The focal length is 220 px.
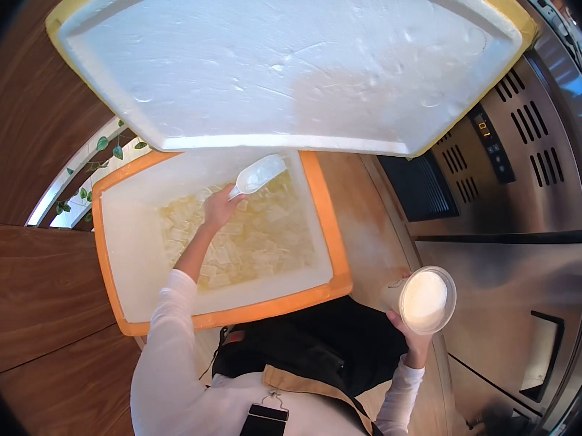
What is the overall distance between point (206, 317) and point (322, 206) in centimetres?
31.3

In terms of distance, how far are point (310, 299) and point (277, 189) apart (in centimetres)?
40.9

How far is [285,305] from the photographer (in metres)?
0.394

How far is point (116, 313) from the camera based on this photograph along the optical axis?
0.376 metres

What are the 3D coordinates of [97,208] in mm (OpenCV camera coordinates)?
(-475, -22, 395)

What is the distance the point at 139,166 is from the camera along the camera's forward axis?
1.357 ft

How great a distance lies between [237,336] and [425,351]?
15.60 inches

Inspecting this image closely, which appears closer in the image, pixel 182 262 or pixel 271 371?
pixel 271 371

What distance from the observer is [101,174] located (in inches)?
31.02

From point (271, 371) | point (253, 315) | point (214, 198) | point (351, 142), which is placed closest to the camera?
point (271, 371)

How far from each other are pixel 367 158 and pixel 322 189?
19.14 inches

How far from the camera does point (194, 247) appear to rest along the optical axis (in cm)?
44.3

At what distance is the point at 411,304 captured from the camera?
258 mm

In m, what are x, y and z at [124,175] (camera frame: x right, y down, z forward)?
(-0.387, -0.098, 0.408)

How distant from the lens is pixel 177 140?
35.4 cm

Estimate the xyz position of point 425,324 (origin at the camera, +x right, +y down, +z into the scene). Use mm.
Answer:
(191, 153, 251)

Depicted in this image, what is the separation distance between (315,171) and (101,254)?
530 mm

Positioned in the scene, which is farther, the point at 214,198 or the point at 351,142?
the point at 214,198

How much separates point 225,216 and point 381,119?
1.317ft

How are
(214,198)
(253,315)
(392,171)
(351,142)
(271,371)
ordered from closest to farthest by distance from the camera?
1. (271,371)
2. (351,142)
3. (253,315)
4. (214,198)
5. (392,171)

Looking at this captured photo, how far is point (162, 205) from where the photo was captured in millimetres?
688

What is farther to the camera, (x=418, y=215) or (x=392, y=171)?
(x=392, y=171)

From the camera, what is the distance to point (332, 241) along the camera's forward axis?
402mm
